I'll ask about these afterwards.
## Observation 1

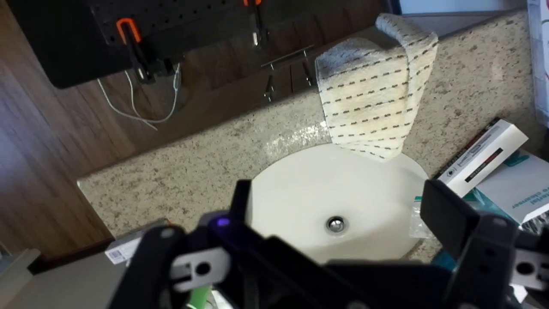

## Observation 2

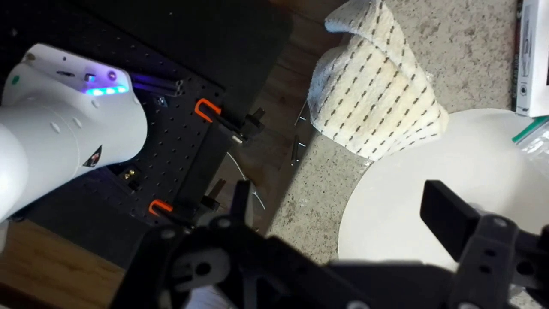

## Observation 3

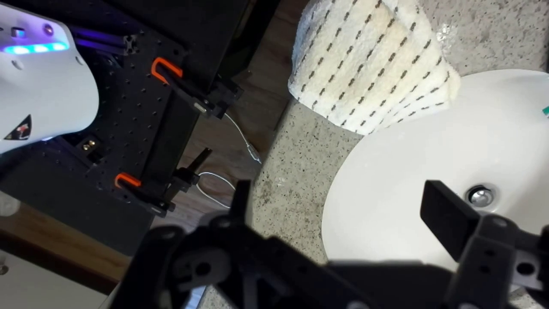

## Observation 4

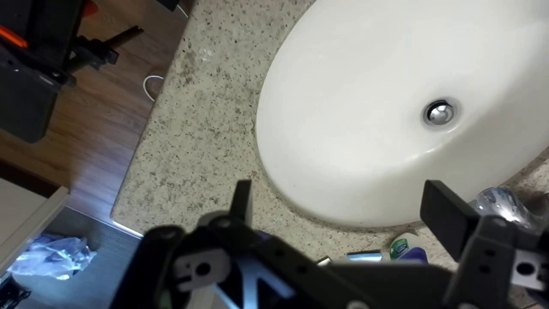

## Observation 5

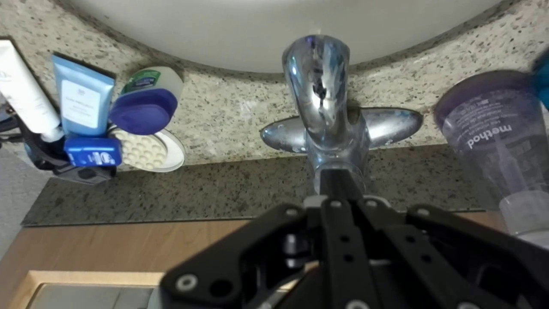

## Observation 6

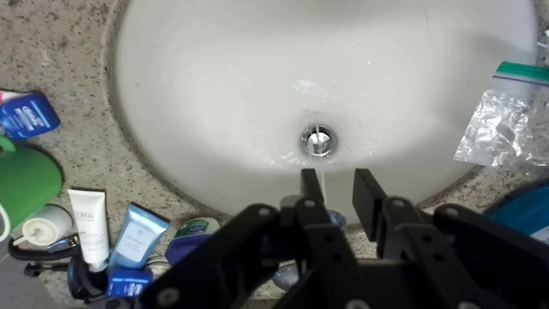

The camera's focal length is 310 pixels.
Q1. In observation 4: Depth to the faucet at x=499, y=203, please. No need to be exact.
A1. 347 millimetres.

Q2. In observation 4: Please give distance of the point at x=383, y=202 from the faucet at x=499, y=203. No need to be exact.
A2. About 170 millimetres apart.

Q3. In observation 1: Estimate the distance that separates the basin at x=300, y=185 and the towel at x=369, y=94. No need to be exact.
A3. Approximately 263 millimetres.

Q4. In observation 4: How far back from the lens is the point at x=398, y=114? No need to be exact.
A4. Its depth is about 475 millimetres.

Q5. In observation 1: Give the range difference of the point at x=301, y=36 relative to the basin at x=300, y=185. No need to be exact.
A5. About 579 millimetres.

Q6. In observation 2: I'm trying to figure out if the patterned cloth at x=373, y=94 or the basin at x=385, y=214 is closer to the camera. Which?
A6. Pretty sure it's the patterned cloth.

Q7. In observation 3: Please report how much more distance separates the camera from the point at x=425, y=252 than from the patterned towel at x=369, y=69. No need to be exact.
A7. 224 millimetres, approximately.

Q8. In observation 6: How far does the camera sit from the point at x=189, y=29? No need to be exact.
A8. About 322 millimetres from the camera.

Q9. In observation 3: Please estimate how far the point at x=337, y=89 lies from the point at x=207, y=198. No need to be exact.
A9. Around 1270 millimetres.

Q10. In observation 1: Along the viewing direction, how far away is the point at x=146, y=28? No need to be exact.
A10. Approximately 525 millimetres.

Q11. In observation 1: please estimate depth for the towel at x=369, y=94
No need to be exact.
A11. About 510 millimetres from the camera.

